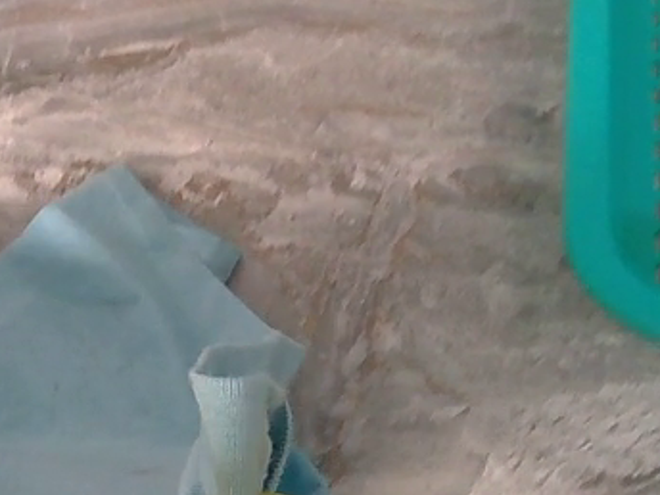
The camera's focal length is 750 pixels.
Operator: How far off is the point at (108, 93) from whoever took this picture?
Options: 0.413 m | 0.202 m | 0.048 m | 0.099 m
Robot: 0.413 m
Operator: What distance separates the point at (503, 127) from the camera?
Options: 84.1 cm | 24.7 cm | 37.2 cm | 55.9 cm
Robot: 37.2 cm
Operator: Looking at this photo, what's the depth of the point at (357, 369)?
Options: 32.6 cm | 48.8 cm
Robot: 32.6 cm
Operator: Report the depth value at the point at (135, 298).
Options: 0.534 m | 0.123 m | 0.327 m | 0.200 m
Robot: 0.327 m
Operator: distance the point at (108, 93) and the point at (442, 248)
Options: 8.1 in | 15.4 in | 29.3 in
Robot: 8.1 in
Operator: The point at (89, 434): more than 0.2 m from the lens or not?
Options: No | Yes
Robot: Yes
